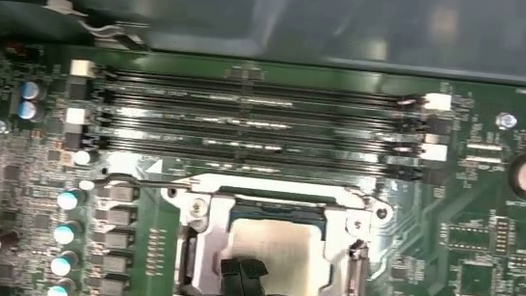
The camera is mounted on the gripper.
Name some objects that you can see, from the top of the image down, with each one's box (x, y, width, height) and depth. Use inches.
cylindrical capacitor: [20, 81, 26, 19], 6.7 in
cylindrical capacitor: [17, 101, 28, 20], 6.6 in
silver screw: [496, 113, 21, 17], 6.7 in
cylindrical capacitor: [73, 149, 26, 17], 6.6 in
cylindrical capacitor: [57, 189, 31, 21], 6.6 in
silver screw: [189, 198, 19, 20], 6.6 in
cylindrical capacitor: [53, 221, 30, 24], 6.6 in
cylindrical capacitor: [50, 251, 29, 26], 6.5 in

